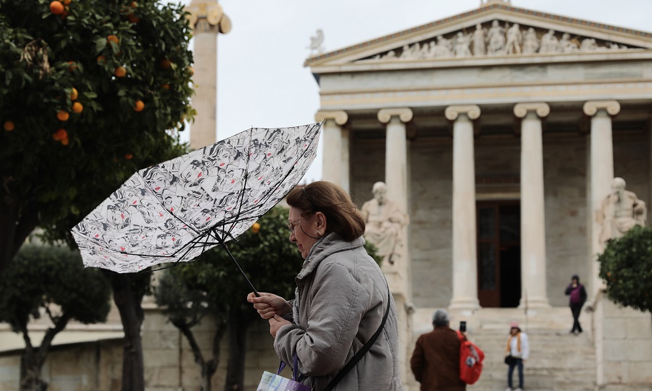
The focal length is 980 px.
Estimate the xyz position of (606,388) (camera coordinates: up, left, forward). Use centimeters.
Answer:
(-385, -558, 1950)

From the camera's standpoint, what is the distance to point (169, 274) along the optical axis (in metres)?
24.7

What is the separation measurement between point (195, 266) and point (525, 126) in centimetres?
1555

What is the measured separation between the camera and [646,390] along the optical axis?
1938 centimetres

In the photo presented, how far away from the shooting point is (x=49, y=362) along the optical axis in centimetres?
2584

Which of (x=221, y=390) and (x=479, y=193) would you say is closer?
(x=221, y=390)

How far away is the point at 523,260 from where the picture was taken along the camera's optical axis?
105 ft

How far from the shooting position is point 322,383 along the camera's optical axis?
151 inches

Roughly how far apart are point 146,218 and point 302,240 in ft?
2.81

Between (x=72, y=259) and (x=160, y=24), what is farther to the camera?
(x=72, y=259)

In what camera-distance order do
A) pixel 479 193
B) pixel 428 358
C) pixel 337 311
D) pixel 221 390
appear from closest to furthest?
pixel 337 311
pixel 428 358
pixel 221 390
pixel 479 193

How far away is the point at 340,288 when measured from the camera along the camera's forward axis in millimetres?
3752

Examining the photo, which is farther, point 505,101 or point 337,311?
point 505,101

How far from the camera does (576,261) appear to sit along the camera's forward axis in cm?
3591

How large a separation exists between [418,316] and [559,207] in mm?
8713

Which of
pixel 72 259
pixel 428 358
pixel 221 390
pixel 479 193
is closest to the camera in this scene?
pixel 428 358

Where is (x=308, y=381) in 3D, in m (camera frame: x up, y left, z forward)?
(-0.74, 0.07, 3.90)

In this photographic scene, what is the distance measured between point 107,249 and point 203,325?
2047cm

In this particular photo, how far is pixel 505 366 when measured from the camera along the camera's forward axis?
2130 cm

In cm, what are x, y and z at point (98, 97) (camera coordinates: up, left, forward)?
(108, 251, 1079)

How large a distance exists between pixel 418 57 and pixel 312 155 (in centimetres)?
3033

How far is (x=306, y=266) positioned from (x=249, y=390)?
67.1 ft

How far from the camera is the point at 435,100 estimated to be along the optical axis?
33.8 meters
